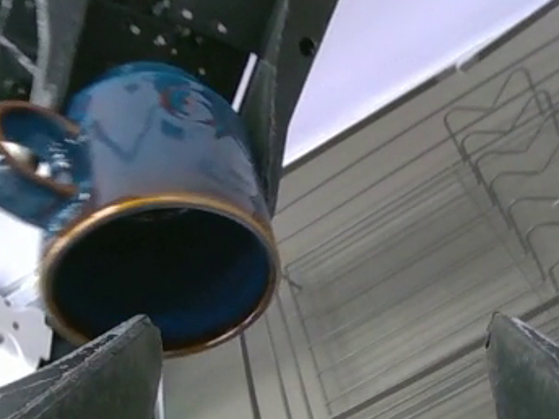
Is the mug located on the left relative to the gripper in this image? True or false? True
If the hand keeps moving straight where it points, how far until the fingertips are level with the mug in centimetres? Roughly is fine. 3 cm
